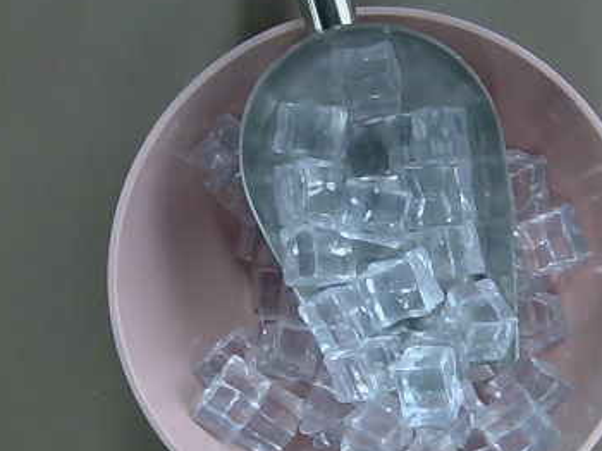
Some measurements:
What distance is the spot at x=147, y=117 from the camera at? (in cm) 41.1 centimeters
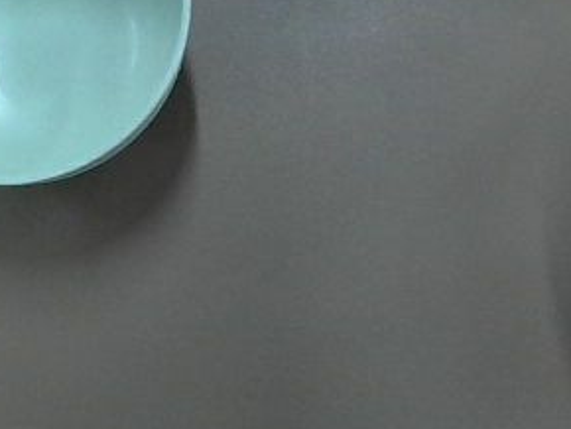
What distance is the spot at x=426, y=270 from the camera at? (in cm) 37.2 centimeters
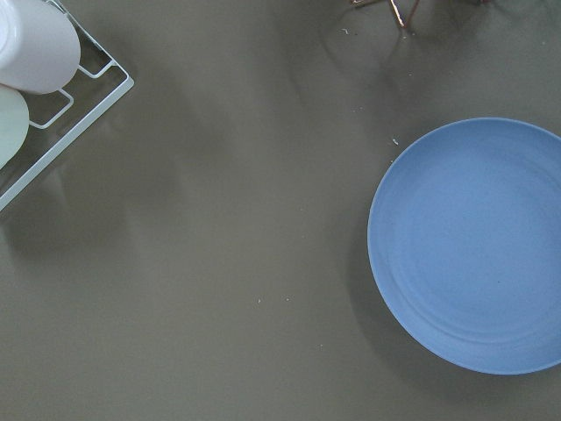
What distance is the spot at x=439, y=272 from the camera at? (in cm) 38.0 centimeters
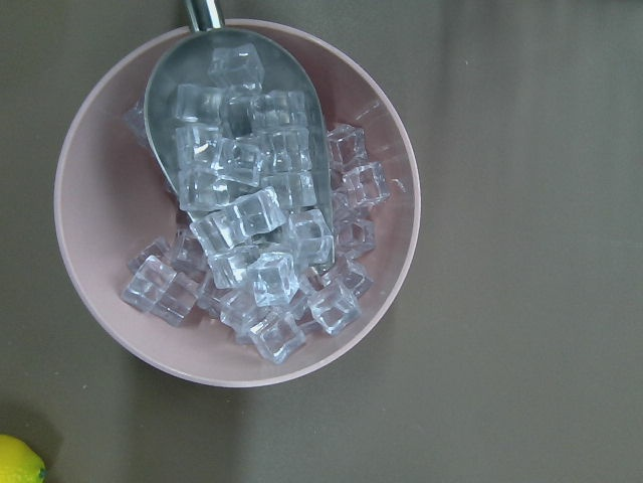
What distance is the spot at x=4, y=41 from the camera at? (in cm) 35.1 centimeters
